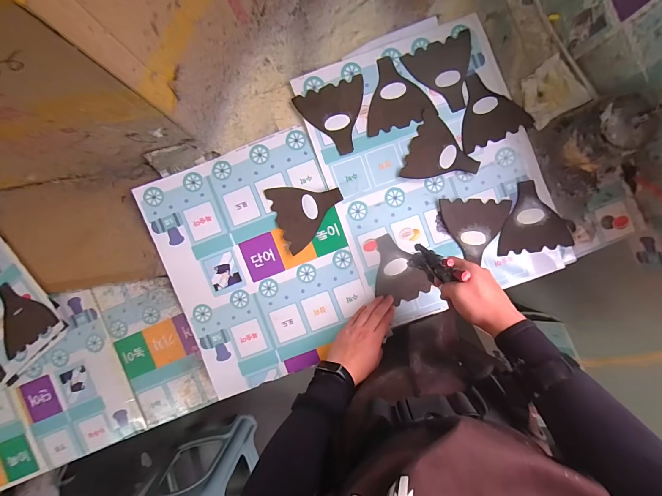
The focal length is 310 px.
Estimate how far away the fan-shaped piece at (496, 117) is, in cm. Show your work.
Endpoints: (473, 73), (473, 152)
Real size ~ 15.1 cm
Size in pixels = 152 - 73 = 79 px
Distance = focal length * real size / size in pixels = 310 * 15.1 / 79 = 59.3 cm
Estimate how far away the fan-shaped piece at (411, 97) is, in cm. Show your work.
Endpoints: (387, 56), (387, 132)
Real size ~ 14.5 cm
Size in pixels = 132 - 56 = 76 px
Distance = focal length * real size / size in pixels = 310 * 14.5 / 76 = 59.1 cm
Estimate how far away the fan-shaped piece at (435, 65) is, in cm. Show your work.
Endpoints: (460, 31), (460, 110)
Real size ~ 15.1 cm
Size in pixels = 110 - 31 = 79 px
Distance = focal length * real size / size in pixels = 310 * 15.1 / 79 = 59.3 cm
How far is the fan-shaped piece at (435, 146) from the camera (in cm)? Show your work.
Endpoints: (403, 162), (479, 162)
Real size ~ 14.5 cm
Size in pixels = 479 - 403 = 76 px
Distance = focal length * real size / size in pixels = 310 * 14.5 / 76 = 59.1 cm
